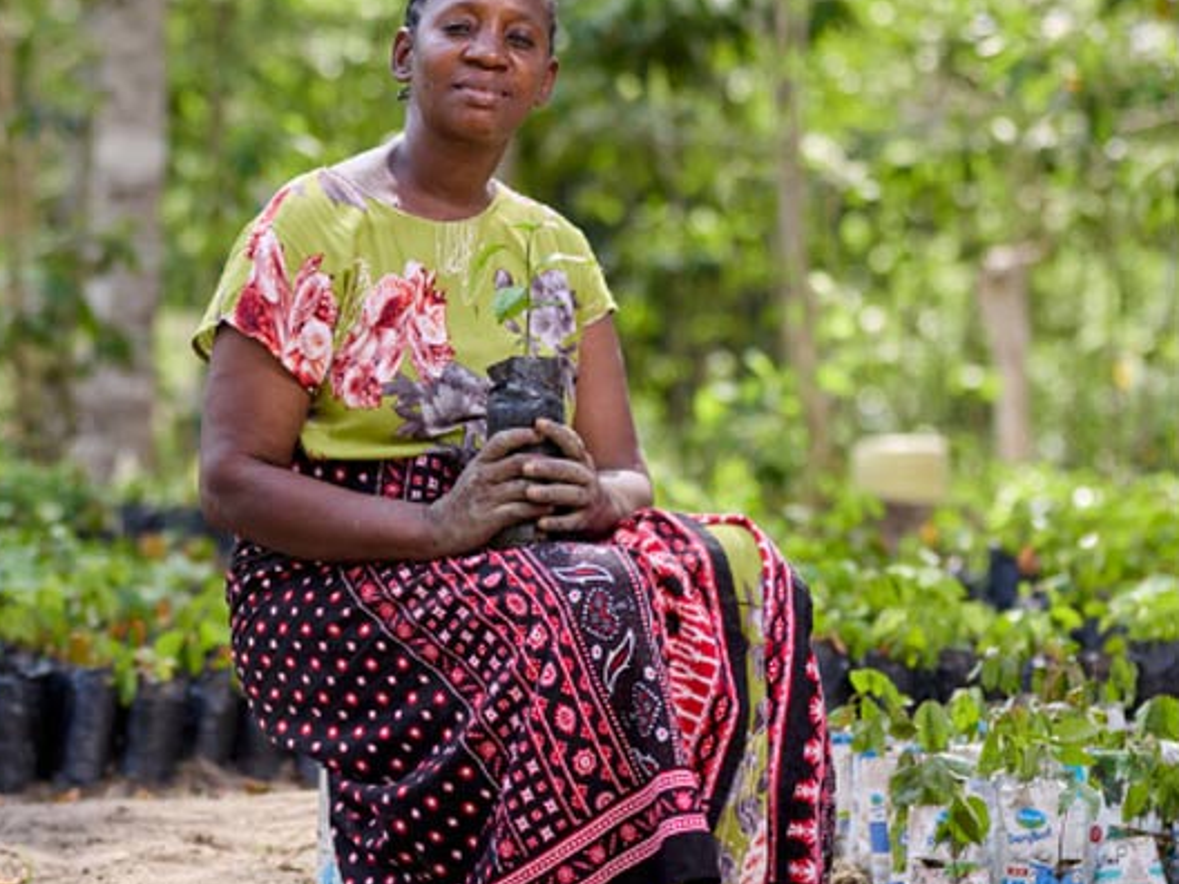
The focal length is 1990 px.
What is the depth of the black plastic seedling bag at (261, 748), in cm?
454.7
